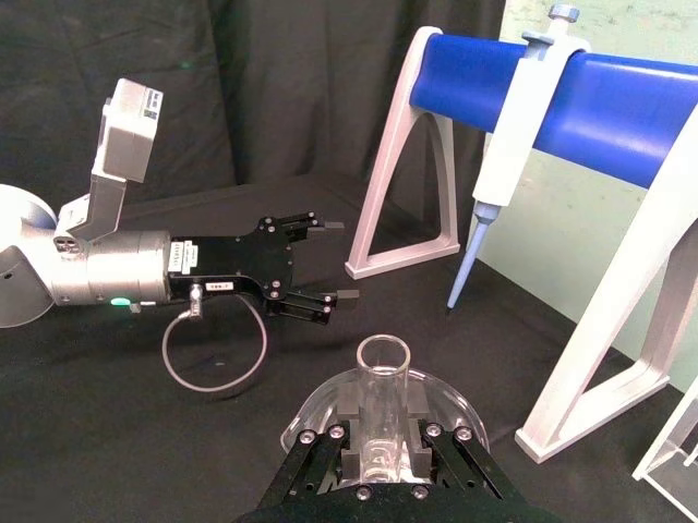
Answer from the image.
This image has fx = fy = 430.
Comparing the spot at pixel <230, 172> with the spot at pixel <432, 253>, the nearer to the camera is the spot at pixel <432, 253>.
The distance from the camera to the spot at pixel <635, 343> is 0.711 m.
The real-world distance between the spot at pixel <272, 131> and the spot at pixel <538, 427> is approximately 0.624 m.
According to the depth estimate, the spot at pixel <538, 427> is 0.322 m from the camera.
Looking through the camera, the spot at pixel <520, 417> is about 0.362 m away.
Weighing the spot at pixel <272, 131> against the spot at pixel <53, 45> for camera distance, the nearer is the spot at pixel <53, 45>.
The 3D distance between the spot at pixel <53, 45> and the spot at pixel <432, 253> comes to 0.566 m.
